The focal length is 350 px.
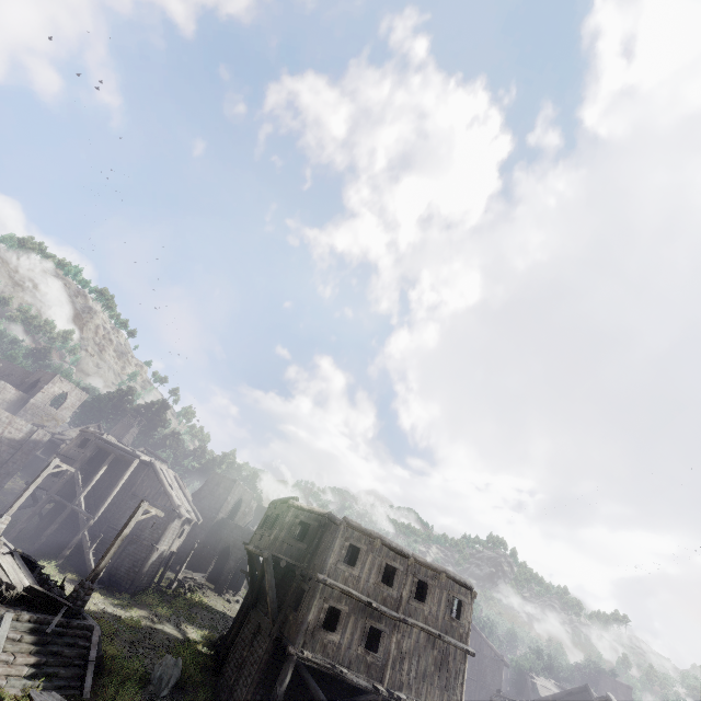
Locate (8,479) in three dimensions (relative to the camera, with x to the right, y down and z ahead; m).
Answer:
(-30.94, 11.64, 31.69)

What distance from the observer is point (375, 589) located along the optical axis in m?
17.6

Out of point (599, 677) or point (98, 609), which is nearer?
point (98, 609)

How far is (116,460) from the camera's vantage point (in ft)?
111

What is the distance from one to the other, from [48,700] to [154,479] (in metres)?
29.7

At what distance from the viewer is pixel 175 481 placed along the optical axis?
37.0m

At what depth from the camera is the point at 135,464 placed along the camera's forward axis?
31.6 metres

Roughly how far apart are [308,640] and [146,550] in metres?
21.1

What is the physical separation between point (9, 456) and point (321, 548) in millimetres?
32555

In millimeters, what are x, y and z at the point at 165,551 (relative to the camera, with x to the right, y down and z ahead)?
(-16554, 18027, 31438)

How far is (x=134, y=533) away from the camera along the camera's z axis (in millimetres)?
30078

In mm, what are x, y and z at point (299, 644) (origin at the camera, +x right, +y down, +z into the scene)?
(-2208, 12750, 15195)

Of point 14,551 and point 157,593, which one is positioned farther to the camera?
point 157,593

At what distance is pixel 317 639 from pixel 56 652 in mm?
9950

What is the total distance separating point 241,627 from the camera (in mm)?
22109

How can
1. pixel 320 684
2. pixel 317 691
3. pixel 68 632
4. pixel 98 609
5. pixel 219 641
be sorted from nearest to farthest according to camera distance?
pixel 68 632, pixel 317 691, pixel 320 684, pixel 98 609, pixel 219 641

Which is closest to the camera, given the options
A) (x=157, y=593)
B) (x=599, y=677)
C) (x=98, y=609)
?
(x=98, y=609)

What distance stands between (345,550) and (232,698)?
329 inches

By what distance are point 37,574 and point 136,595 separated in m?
14.3

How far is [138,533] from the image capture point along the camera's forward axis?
98.9 ft

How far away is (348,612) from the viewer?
54.6ft

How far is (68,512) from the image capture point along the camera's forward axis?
28969 millimetres
